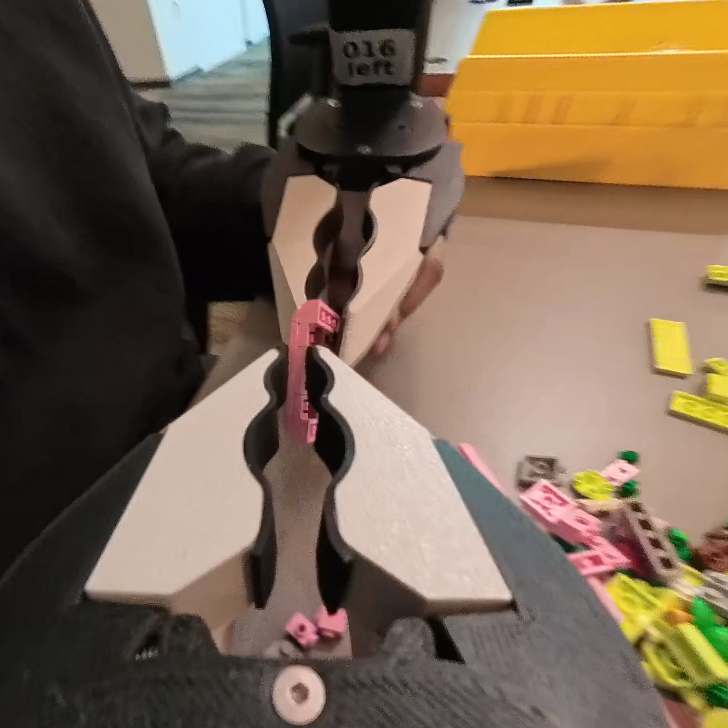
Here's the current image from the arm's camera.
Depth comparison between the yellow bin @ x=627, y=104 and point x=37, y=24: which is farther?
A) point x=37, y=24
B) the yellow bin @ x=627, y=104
B
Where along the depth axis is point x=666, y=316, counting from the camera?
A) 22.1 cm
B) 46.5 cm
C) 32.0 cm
C
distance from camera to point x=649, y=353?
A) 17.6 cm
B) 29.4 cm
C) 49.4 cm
B
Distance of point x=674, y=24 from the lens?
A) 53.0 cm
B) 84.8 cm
A
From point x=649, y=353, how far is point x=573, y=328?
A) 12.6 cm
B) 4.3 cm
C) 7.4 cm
B
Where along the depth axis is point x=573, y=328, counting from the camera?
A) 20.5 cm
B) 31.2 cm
B
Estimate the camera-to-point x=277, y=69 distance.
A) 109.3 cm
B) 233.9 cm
A
